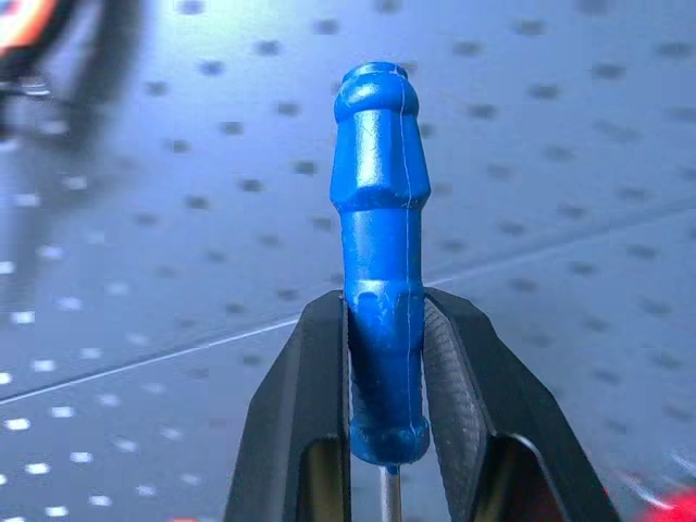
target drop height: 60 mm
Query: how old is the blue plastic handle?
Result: Can't tell its age from the photo.
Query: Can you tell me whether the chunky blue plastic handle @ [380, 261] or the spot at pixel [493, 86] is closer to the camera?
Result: The chunky blue plastic handle @ [380, 261] sits closer.
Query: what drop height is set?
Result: 60 mm
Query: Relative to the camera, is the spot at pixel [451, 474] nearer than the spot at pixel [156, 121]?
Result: yes
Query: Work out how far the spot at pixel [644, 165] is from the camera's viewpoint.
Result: 0.161 meters from the camera.
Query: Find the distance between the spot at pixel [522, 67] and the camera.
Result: 0.159 meters.
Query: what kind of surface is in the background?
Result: grey panels with rows of holes
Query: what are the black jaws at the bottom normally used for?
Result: gripping and holding objects
